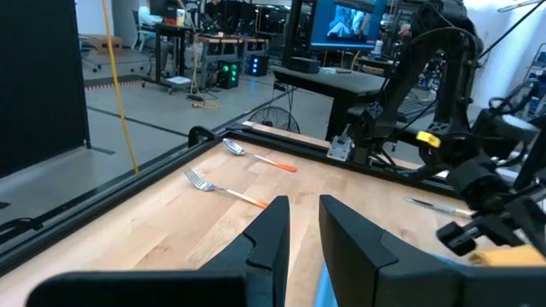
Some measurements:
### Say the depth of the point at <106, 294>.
Around 36mm.

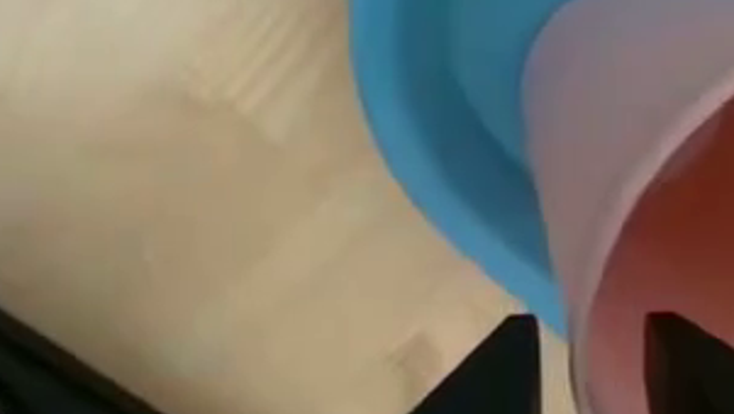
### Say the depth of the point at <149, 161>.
Around 224mm.

